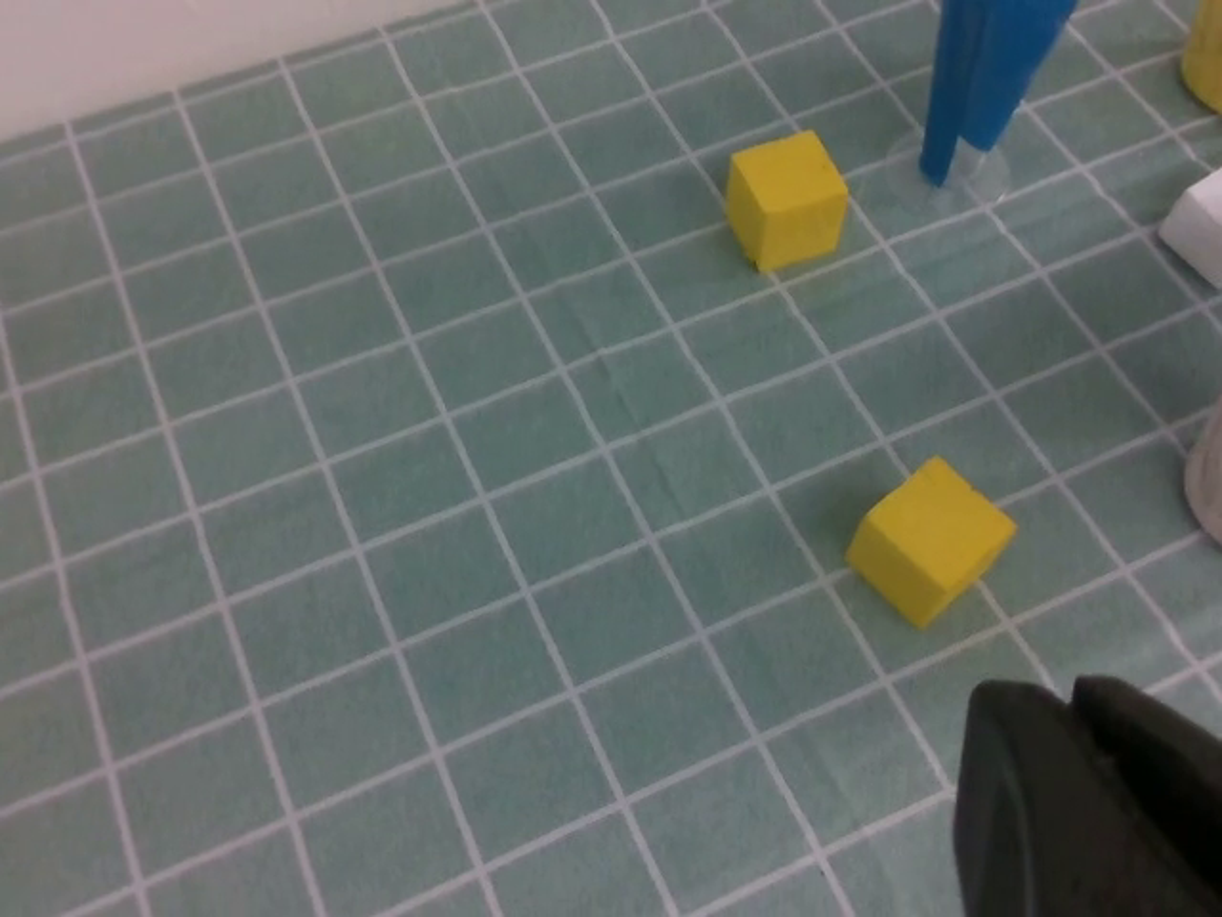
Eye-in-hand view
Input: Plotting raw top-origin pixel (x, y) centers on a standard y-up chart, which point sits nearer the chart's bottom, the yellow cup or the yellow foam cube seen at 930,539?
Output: The yellow cup
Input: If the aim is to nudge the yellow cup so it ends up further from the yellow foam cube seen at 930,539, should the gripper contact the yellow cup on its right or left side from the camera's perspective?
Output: Left
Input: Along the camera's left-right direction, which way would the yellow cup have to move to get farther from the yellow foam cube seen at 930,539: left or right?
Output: Right
